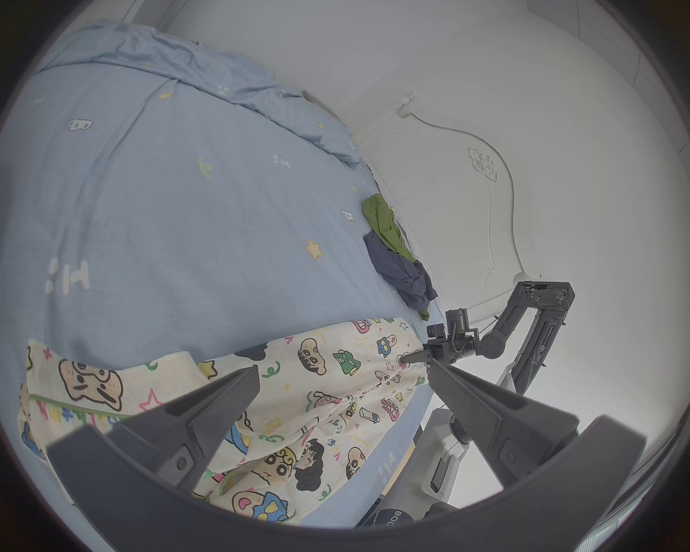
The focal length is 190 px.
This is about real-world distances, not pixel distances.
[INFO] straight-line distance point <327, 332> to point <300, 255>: 0.133m
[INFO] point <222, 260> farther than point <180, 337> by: 0.066m
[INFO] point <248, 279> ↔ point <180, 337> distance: 0.102m
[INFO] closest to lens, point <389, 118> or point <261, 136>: point <261, 136>
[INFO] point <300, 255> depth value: 0.303m
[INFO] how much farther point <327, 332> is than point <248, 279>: 0.046m
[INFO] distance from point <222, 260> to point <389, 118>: 1.396m
